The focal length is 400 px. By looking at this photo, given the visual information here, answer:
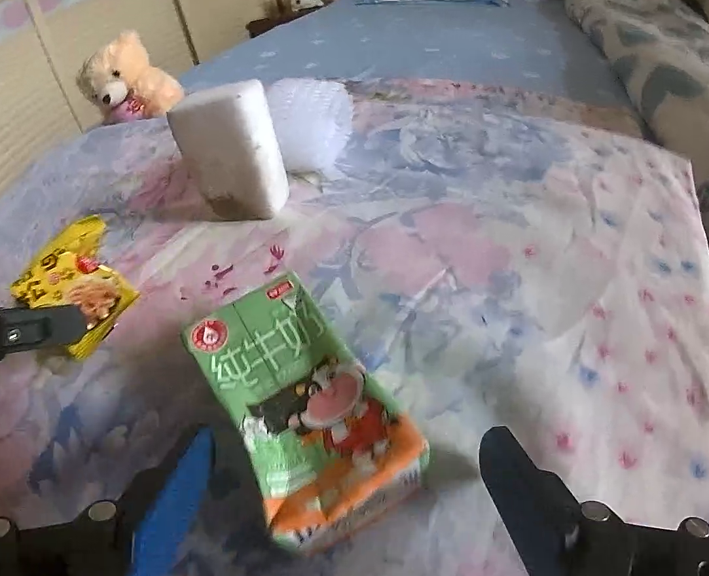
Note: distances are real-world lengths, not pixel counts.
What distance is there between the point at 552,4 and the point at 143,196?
190.1 centimetres

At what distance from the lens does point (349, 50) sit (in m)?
0.844

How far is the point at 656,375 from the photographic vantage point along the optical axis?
124 millimetres

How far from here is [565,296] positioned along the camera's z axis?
6.27 inches

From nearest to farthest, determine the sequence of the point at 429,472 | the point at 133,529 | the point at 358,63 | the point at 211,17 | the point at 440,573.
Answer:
the point at 133,529
the point at 440,573
the point at 429,472
the point at 358,63
the point at 211,17

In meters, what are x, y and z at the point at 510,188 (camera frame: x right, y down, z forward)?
(0.091, -0.059, 0.219)

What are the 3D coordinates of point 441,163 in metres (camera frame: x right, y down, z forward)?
(0.056, -0.080, 0.247)

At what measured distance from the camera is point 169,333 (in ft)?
0.589

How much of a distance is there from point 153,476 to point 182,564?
57mm

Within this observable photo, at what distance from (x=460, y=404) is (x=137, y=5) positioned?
2.053 meters

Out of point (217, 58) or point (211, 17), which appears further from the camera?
point (211, 17)

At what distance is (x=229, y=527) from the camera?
11.2 cm

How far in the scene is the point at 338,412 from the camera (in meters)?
0.109

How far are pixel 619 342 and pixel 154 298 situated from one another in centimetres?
22.6

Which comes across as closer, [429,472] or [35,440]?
[429,472]

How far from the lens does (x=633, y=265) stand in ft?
0.543

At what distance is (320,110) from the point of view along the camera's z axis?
23.7cm

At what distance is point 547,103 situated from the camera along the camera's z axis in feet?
1.622

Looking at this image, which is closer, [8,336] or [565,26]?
[8,336]

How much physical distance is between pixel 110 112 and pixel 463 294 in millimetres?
632

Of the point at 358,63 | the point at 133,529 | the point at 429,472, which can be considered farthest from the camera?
the point at 358,63

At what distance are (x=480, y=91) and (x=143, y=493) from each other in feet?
2.043

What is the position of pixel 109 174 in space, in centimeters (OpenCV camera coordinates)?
(-25.8, -12.6, 36.0)
